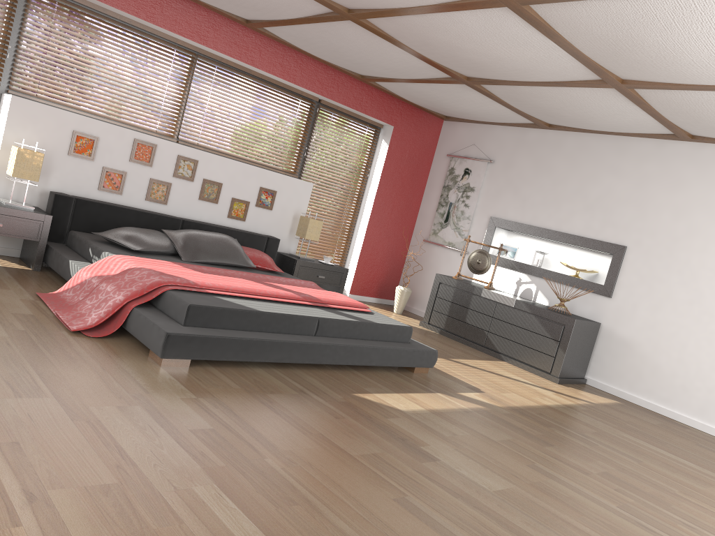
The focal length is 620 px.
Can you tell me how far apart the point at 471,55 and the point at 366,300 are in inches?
147

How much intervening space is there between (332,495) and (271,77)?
4.82 meters

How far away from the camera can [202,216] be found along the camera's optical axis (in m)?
5.79

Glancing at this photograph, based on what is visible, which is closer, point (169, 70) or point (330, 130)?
point (169, 70)

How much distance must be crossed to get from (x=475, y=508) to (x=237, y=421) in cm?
106

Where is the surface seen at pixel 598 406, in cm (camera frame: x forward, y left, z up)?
(507, -198, -113)

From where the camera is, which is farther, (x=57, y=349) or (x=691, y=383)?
(x=691, y=383)

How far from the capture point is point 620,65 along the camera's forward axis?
12.9 feet

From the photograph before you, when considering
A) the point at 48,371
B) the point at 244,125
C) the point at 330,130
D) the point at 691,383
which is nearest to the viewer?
the point at 48,371

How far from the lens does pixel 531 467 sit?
313cm

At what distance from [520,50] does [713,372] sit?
3.19 metres

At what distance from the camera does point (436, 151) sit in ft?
25.5

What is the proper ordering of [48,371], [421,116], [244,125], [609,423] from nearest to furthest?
[48,371] → [609,423] → [244,125] → [421,116]

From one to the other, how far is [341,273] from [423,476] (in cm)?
395

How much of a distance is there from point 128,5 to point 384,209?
3549 mm

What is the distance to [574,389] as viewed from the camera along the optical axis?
5544 mm

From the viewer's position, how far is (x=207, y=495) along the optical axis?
203 centimetres

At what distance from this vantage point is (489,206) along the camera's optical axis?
23.2 feet

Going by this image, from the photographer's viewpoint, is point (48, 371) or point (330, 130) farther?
point (330, 130)

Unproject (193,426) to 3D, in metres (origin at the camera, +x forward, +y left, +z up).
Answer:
(2.53, 0.67, -0.65)

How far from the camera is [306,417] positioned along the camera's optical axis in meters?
2.99

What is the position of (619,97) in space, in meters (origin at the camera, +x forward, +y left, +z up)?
(4.69, -1.99, 1.29)

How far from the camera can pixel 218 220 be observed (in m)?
5.91
